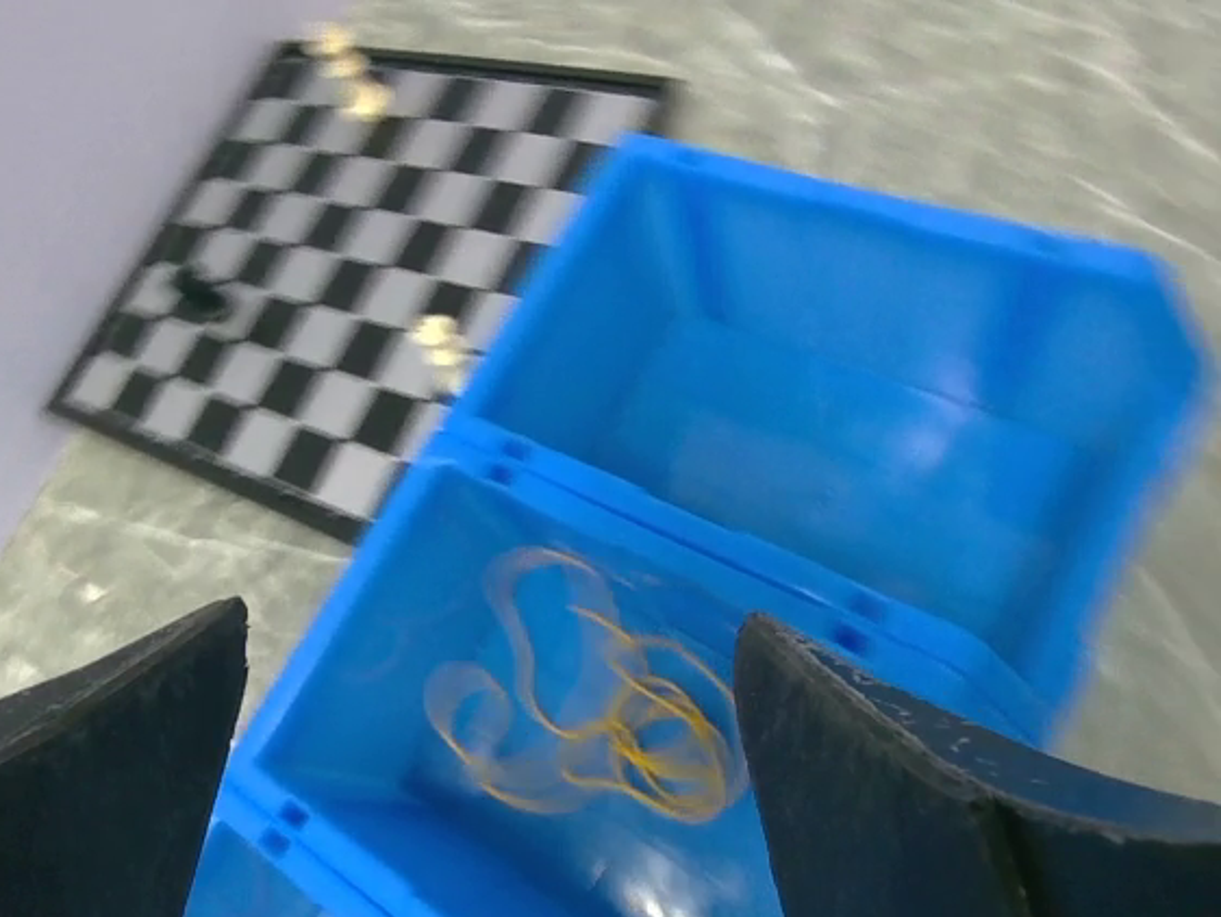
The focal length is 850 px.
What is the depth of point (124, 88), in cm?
52.5
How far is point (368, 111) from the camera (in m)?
0.544
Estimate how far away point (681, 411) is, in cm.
42.2
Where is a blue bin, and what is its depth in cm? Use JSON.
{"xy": [909, 411], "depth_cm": 38.6}
